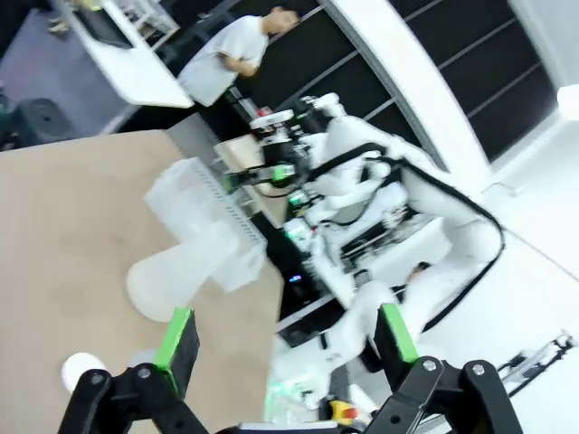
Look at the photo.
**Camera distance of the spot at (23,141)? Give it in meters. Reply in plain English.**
From the lens, the spot at (23,141) is about 0.981 m away.

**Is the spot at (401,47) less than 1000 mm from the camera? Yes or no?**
No

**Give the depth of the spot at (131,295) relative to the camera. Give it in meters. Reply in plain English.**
In camera coordinates, the spot at (131,295) has a depth of 0.424 m.

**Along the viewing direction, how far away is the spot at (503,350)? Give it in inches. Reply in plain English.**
Along the camera's viewing axis, the spot at (503,350) is 83.6 in out.

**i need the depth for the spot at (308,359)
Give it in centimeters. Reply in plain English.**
The range from the camera to the spot at (308,359) is 86.0 cm.

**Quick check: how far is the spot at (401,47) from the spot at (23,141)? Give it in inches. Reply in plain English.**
The actual distance between the spot at (401,47) and the spot at (23,141) is close to 164.6 in.

